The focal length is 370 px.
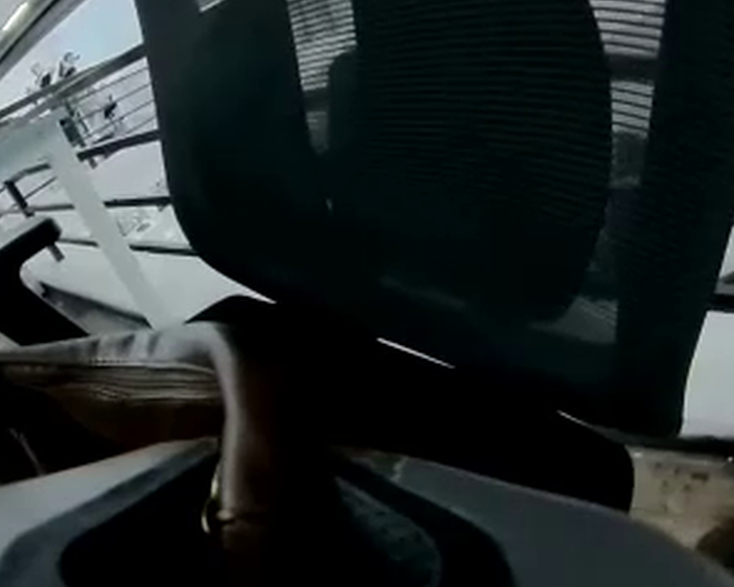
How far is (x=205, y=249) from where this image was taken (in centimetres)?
38.4

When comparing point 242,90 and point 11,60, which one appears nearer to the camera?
point 242,90

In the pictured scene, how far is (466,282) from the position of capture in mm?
239

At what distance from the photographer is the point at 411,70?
19.2 centimetres

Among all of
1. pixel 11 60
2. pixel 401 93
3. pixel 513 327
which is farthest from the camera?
pixel 11 60

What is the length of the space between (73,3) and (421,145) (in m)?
0.85

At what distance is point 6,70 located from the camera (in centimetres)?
67.5

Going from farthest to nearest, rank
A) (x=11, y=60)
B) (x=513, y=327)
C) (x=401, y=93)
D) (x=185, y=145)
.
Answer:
(x=11, y=60) → (x=185, y=145) → (x=513, y=327) → (x=401, y=93)

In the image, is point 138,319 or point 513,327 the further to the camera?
point 138,319

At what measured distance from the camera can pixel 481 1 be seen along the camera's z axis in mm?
158

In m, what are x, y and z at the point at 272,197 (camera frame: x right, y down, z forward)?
(-0.074, -0.078, 0.291)

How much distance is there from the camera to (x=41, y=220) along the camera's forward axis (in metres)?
0.27

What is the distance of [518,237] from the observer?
206 mm

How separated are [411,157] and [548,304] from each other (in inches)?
4.46

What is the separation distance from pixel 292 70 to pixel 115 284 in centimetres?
128.2

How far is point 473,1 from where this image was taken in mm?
160

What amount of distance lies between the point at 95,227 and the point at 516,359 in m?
0.86

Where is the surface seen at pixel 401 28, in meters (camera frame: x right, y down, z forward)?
(0.027, -0.142, 0.183)

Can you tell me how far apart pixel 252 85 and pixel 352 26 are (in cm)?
9.4

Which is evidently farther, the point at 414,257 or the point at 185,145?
the point at 185,145

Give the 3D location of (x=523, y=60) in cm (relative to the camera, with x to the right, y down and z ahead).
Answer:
(8.0, -10.6, 16.3)

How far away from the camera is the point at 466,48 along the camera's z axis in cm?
17.3

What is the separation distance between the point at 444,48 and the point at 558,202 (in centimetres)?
9.6
